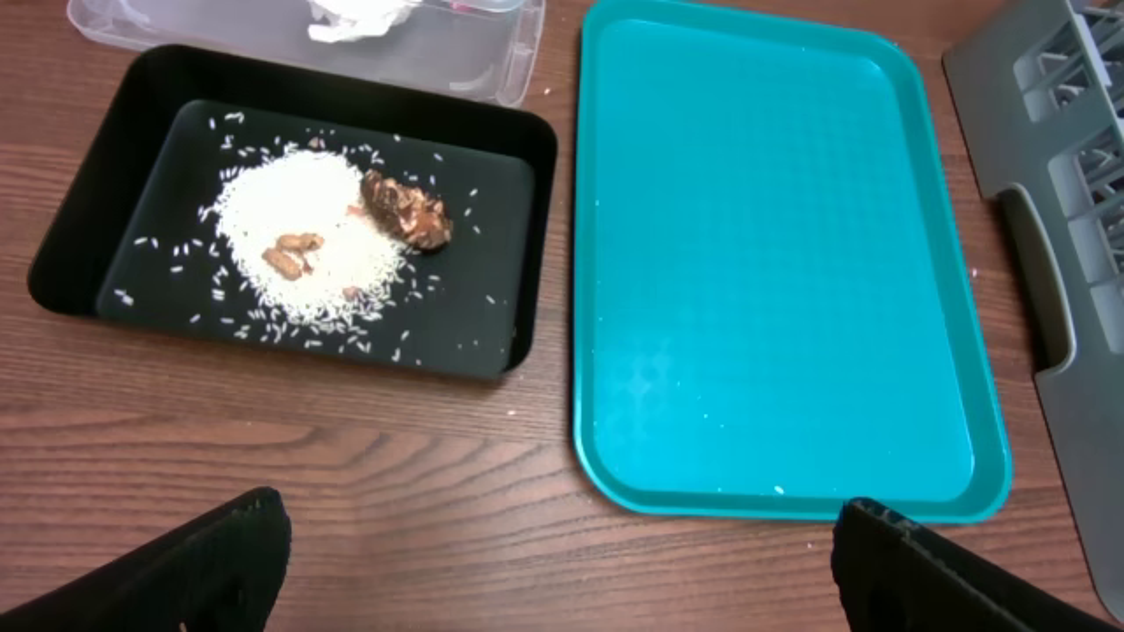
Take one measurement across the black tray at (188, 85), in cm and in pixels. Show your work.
Actual size ≈ 26.8 cm
Edges: (77, 172), (541, 251)
Apparent size = √((541 − 77)² + (251 − 172)²) = 471 px
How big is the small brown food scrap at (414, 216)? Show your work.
Actual size ≈ 6.1 cm
Edges: (360, 189), (450, 234)
Apparent size = √((450 − 360)² + (234 − 189)²) = 101 px
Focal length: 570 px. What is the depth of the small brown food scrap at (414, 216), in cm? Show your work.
Distance = focal length × actual size ÷ apparent size = 570 × 6.1 ÷ 101 = 34.4 cm
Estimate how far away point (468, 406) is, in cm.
35.2
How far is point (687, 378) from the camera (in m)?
0.381
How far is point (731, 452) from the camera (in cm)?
36.9
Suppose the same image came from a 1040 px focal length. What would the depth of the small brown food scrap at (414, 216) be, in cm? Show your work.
Distance = focal length × actual size ÷ apparent size = 1040 × 6.1 ÷ 101 = 62.8 cm
